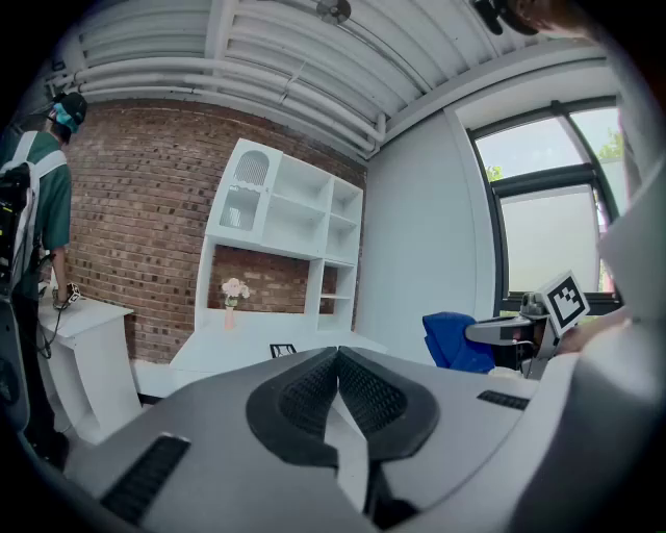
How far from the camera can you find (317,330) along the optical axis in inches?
40.59

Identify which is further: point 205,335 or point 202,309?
point 202,309

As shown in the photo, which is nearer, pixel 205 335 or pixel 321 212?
pixel 205 335

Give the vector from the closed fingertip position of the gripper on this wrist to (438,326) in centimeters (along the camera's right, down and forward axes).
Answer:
(17.6, 5.1, 13.6)

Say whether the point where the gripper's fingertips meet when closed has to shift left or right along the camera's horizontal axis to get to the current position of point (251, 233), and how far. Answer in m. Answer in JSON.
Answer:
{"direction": "left", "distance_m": 0.470}

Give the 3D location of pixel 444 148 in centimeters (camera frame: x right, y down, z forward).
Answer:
(89.7, -99.2, 95.8)

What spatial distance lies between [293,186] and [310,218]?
0.993 feet

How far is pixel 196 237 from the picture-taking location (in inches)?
34.21

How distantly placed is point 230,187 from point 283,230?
1.574 ft

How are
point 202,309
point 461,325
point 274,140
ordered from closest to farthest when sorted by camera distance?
point 461,325, point 202,309, point 274,140

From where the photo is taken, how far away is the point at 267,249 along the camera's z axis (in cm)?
93.9

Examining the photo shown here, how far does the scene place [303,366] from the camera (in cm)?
8.1

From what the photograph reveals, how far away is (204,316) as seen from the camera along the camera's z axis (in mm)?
776

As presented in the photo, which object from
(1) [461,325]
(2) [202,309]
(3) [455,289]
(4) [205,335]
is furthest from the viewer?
(3) [455,289]

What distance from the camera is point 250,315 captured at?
0.985m

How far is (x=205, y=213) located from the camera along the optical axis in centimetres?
90.0

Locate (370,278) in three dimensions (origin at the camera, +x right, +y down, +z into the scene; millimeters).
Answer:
(338, 98, 1498)

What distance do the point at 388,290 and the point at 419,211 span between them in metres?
0.706

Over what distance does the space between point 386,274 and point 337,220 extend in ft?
2.061

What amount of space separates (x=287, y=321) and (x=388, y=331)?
2.708ft

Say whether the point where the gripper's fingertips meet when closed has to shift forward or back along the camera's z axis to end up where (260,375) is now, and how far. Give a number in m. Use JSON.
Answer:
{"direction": "back", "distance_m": 0.041}

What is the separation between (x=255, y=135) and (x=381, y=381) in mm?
1748

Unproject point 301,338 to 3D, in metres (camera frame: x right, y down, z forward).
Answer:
(-0.201, 0.408, 0.857)

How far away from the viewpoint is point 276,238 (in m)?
1.103

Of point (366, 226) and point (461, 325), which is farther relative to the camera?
point (366, 226)

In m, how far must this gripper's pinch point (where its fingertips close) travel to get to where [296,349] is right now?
0.715

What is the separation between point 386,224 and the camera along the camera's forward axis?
1.421 m
